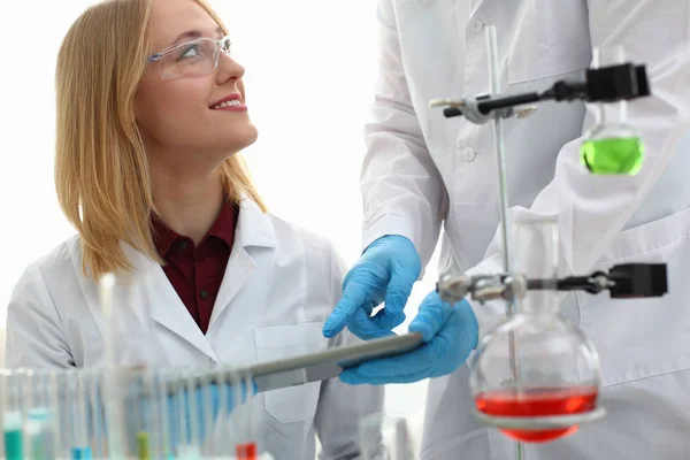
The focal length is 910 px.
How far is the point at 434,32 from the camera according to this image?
182cm

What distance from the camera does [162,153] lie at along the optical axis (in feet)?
6.69

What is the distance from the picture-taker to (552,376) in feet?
3.32

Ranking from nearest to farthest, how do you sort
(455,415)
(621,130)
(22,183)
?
1. (621,130)
2. (455,415)
3. (22,183)

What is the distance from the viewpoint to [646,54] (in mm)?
1484

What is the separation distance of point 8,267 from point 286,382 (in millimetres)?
2353

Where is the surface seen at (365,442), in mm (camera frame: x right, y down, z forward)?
(24, 251, 1081)

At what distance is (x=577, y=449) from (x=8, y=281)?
2336mm

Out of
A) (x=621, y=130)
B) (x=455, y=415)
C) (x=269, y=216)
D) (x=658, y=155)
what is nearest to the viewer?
(x=621, y=130)

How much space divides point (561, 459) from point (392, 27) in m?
0.95

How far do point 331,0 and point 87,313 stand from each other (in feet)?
6.18

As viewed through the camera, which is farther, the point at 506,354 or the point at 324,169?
the point at 324,169

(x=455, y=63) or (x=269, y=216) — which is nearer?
(x=455, y=63)

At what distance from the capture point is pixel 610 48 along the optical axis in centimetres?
99

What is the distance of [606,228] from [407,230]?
0.47m

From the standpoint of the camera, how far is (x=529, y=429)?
942mm

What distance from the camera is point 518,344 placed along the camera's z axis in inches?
40.2

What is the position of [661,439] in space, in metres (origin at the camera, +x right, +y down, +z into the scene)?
(0.54, 0.36, 1.56)

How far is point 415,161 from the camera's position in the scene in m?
1.92

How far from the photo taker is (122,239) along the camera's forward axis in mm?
1938

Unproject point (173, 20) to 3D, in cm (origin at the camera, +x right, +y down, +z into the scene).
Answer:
(-37, -45, 197)

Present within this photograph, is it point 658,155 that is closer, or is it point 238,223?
point 658,155

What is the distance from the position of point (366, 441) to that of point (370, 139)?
1.03 metres
